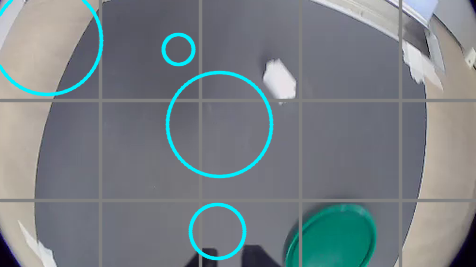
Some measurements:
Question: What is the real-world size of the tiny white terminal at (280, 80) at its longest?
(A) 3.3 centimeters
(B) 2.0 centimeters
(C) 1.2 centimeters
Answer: (A) 3.3 centimeters

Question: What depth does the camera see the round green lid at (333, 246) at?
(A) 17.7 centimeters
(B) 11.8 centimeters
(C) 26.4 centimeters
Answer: (A) 17.7 centimeters

